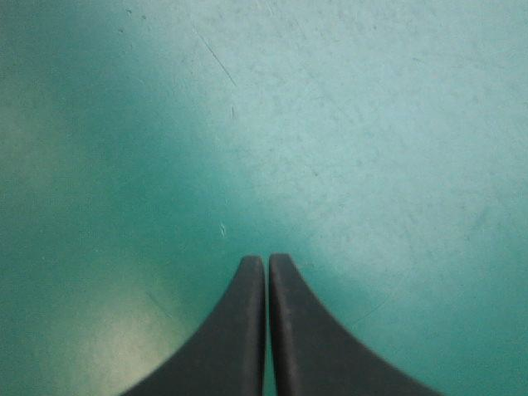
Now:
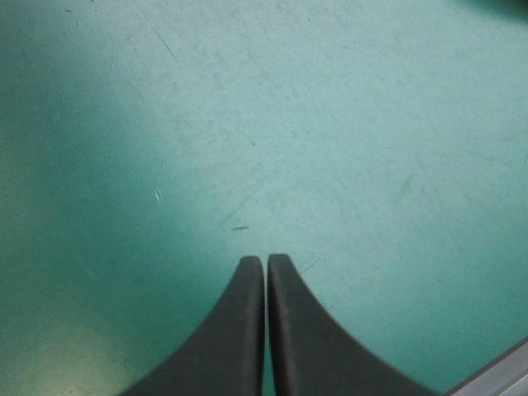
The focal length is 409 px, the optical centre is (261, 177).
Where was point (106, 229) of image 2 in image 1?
[174, 263]
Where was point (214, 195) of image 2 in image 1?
[277, 229]
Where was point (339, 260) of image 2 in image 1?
[407, 297]
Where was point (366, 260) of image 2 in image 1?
[436, 298]
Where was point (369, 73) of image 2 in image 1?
[443, 91]
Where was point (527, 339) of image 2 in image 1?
out of view
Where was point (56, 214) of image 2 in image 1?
[126, 248]
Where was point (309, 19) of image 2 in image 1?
[377, 29]
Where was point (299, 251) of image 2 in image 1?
[365, 290]
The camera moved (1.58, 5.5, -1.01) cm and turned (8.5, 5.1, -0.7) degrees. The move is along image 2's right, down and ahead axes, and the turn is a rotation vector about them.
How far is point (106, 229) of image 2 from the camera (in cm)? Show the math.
Same point in image 1: (174, 263)
Lens distortion: small
Corrected for the turn = (174, 263) rotated by (-8.5, -5.1, 0.7) degrees = (129, 331)
Disparity in y = 331 - 229 = 102 px
Pixels from centre = 331 - 177 = 154 px
Depth = (focal length * move down - pixels from centre * move ahead) / disparity = (409 * 5.5 - 154 * (-1.01)) / 102 = (2249.5 - (-155.54)) / 102 = 2405.04 / 102 = 23.6 cm
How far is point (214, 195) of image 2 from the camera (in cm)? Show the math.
Same point in image 1: (277, 229)
Lens distortion: small
Corrected for the turn = (277, 229) rotated by (-8.5, -5.1, 0.7) degrees = (239, 292)
Disparity in y = 292 - 195 = 97 px
Pixels from centre = 292 - 177 = 115 px
Depth = (focal length * move down - pixels from centre * move ahead) / disparity = (409 * 5.5 - 115 * (-1.01)) / 97 = (2249.5 - (-116.15)) / 97 = 2365.65 / 97 = 24.4 cm
